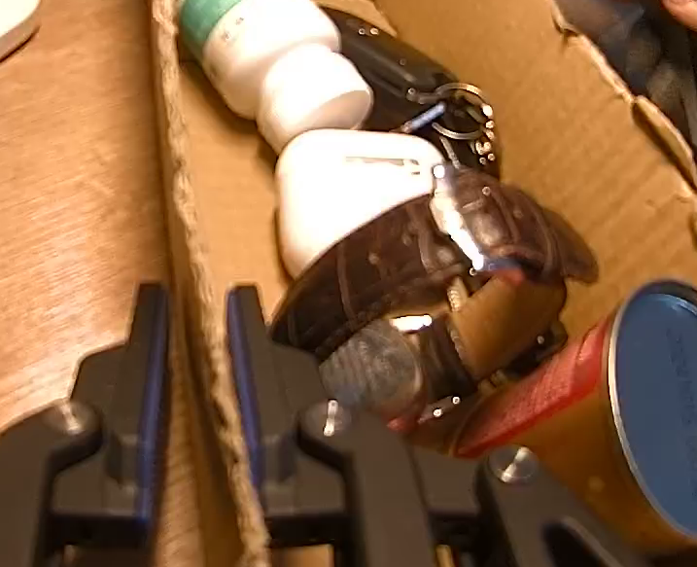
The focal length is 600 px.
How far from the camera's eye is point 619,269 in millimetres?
160

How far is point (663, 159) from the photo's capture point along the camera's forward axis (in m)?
0.146

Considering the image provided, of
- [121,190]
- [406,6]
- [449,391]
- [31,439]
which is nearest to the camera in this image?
[31,439]

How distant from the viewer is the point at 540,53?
18.0cm

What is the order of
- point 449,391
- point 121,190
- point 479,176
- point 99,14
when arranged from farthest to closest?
point 99,14 > point 121,190 > point 449,391 > point 479,176

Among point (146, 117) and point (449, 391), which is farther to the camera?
point (146, 117)

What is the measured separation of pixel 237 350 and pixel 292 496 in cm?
3.0

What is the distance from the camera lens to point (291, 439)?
0.082 metres

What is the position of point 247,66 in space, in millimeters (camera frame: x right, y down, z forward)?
(-29, -63, 164)

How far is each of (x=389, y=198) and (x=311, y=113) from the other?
3.6cm

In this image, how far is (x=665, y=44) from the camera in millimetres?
254

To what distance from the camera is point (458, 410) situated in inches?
5.89

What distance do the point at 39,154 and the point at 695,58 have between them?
11.39 inches

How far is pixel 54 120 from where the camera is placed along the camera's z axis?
6.60 inches

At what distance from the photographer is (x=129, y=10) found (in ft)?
0.684

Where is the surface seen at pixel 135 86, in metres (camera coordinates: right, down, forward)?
(-0.072, -0.068, 0.187)

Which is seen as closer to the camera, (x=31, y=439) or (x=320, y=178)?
(x=31, y=439)

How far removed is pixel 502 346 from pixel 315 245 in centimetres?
5.2

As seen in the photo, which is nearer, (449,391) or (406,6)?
(449,391)

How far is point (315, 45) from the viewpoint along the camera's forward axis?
6.64 inches

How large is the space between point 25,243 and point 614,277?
165 millimetres

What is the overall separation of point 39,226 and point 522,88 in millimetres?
159

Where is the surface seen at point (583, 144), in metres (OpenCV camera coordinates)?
(0.074, -0.038, 0.170)
